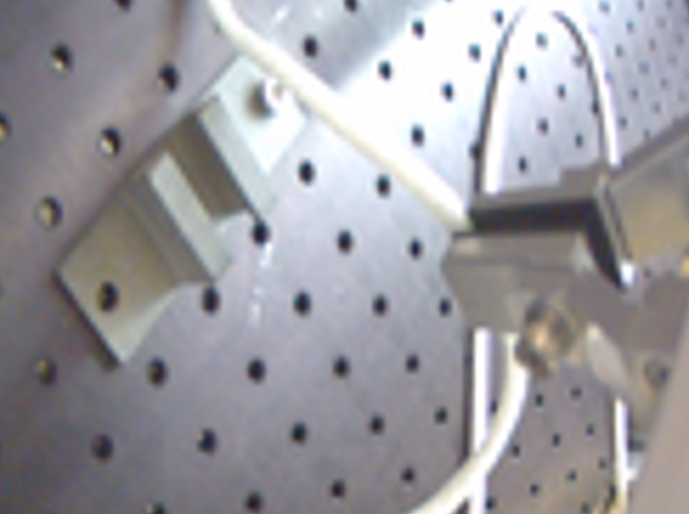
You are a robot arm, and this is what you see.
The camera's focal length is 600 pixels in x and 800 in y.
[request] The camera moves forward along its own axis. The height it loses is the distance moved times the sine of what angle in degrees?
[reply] 55°
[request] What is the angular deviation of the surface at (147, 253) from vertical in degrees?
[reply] 89°
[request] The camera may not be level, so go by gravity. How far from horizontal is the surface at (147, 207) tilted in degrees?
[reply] 88°
